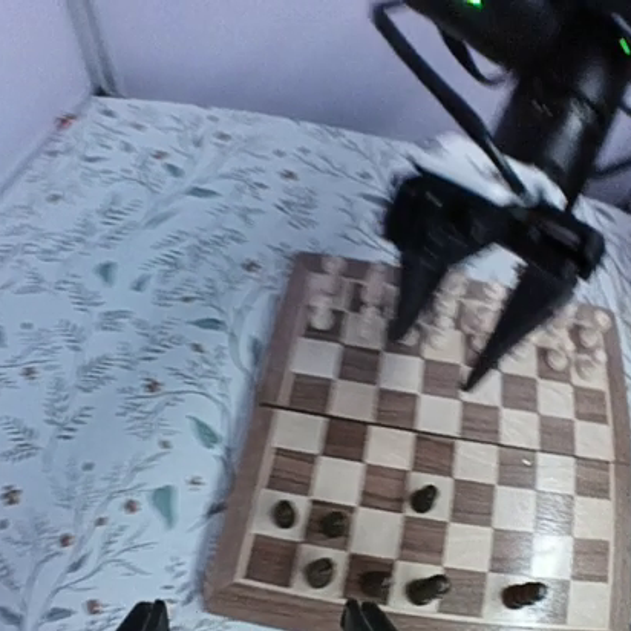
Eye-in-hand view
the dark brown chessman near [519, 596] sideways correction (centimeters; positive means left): -15.7
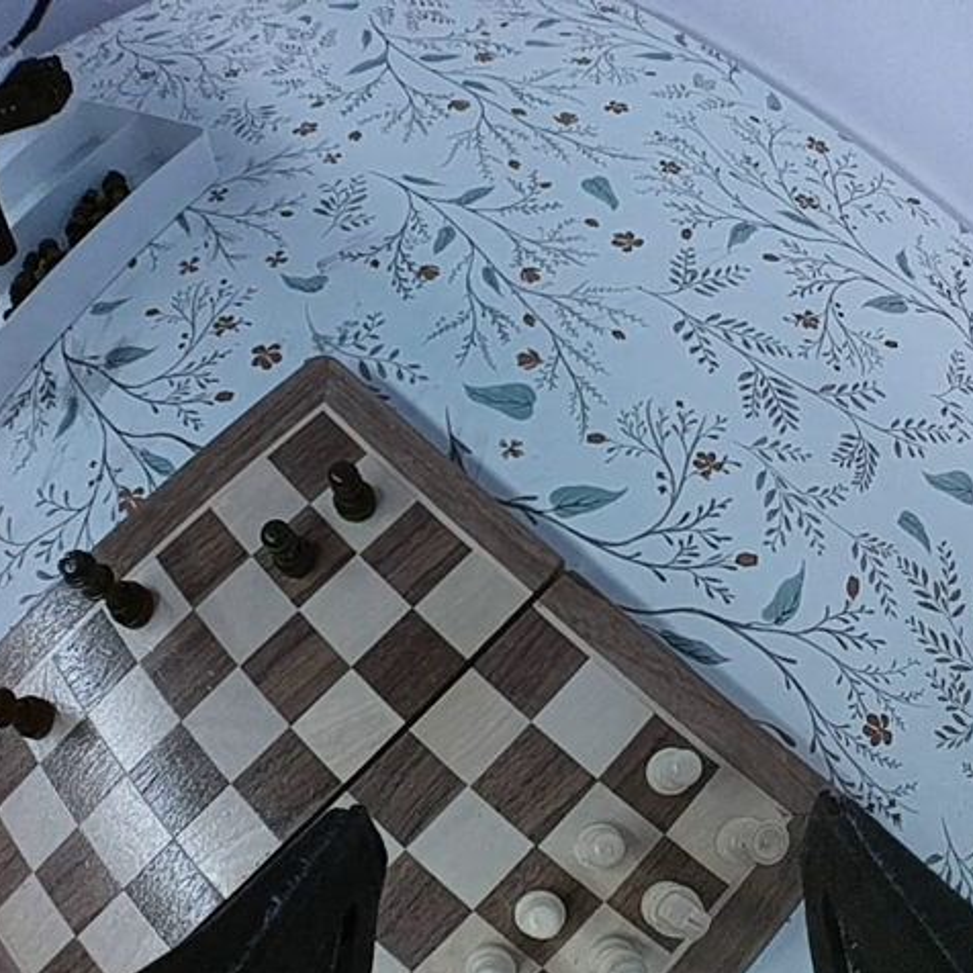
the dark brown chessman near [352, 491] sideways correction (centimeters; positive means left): 8.2
